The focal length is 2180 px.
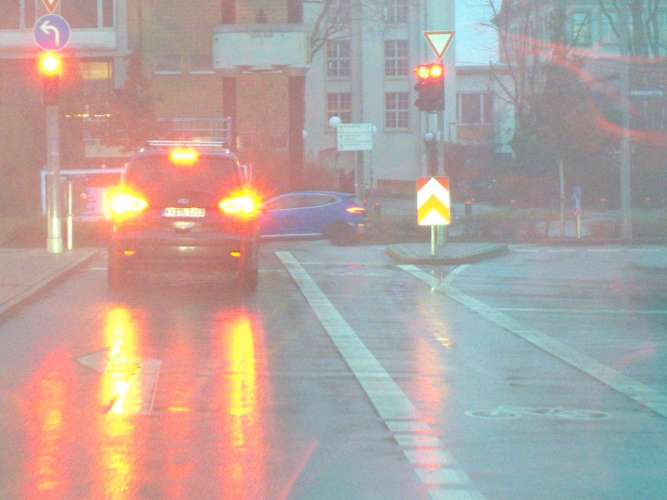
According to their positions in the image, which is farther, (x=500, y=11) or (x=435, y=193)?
(x=500, y=11)

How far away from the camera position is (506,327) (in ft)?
114

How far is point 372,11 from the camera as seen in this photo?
3468 centimetres

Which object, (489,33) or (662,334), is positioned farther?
(489,33)

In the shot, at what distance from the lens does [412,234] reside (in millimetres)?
34871

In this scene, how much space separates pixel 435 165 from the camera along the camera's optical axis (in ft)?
114

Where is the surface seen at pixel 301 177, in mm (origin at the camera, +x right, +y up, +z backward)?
(-512, 1148, -34964)

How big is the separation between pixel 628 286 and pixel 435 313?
3.05 metres

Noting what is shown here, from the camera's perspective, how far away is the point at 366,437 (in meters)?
34.7

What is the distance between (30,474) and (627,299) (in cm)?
984

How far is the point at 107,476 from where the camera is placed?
3482 centimetres

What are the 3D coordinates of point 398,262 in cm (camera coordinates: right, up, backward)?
(104, -19, -3484)

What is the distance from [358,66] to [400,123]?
112cm

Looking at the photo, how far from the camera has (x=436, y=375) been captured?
34816 mm

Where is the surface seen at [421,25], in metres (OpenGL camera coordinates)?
(1.39, 3.54, -34.71)

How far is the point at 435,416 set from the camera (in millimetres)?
34757

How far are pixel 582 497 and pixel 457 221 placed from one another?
4.73 metres

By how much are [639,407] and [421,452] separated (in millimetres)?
3480

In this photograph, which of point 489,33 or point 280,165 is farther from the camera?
point 489,33

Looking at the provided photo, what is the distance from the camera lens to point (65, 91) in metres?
34.8

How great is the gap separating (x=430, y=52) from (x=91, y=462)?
333 inches
